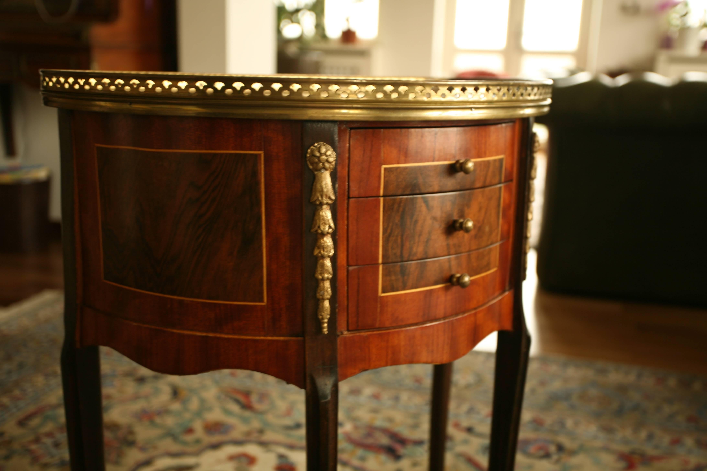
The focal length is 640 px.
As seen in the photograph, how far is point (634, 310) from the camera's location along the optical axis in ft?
9.37

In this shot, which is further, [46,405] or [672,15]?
[672,15]

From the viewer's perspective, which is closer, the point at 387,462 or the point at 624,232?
the point at 387,462

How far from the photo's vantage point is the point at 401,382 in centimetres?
210

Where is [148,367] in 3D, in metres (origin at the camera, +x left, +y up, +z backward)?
(0.31, -0.20, -0.96)

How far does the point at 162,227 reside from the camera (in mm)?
891

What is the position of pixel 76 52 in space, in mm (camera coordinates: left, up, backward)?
(1249, 825, -2896)

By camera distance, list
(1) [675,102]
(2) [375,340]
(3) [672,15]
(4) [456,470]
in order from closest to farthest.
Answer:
(2) [375,340], (4) [456,470], (1) [675,102], (3) [672,15]

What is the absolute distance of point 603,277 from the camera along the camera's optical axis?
2.96 meters

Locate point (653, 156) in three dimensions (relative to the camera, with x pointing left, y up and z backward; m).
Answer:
(-1.30, 0.34, -2.78)

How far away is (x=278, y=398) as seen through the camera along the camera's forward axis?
6.43 feet

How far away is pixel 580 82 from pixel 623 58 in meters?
6.27

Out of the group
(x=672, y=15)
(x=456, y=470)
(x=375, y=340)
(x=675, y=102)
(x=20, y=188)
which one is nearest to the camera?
(x=375, y=340)

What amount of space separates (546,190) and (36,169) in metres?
2.71

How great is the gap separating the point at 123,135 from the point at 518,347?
2.50ft

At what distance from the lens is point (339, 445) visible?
171cm

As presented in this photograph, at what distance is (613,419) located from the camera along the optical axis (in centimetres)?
190

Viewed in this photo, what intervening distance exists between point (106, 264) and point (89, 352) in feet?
0.81

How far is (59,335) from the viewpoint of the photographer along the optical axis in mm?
2402

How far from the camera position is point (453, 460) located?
166 cm

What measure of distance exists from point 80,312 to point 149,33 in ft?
8.13

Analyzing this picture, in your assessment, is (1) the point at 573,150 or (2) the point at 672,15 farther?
(2) the point at 672,15

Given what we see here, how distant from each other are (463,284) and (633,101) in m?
2.08
